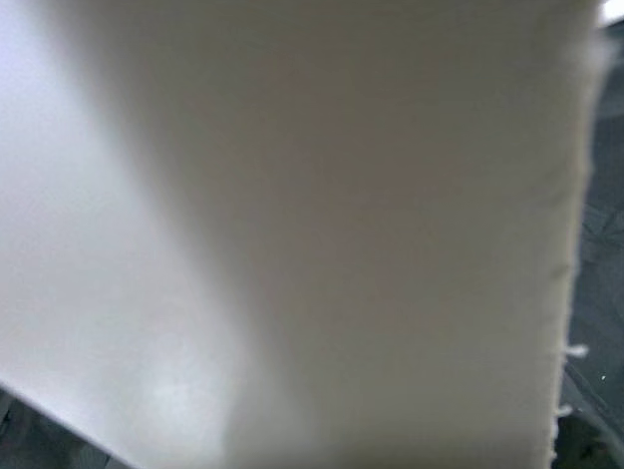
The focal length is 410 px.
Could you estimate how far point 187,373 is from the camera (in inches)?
2.54

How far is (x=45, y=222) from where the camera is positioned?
0.064 m

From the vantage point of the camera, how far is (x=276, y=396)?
62 mm

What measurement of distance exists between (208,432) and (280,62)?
2.35 inches

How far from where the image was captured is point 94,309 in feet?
0.230

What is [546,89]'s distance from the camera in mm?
51

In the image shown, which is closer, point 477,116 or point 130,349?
point 477,116

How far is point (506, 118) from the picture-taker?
0.044 m

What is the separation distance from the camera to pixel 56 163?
60 millimetres

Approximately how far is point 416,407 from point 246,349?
2.7 cm

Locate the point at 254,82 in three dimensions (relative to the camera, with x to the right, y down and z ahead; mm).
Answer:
(-6, -17, 45)

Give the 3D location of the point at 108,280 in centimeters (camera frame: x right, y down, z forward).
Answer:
(-3.0, 0.7, 6.0)

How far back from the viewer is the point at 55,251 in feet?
0.216

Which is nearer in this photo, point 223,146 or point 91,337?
point 223,146

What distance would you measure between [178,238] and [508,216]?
40mm

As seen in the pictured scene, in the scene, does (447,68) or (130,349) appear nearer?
(447,68)

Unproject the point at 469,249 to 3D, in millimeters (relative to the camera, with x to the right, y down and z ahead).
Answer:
(19, 2, 48)

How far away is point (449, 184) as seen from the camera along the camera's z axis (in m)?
0.045

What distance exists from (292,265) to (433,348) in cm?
2.2
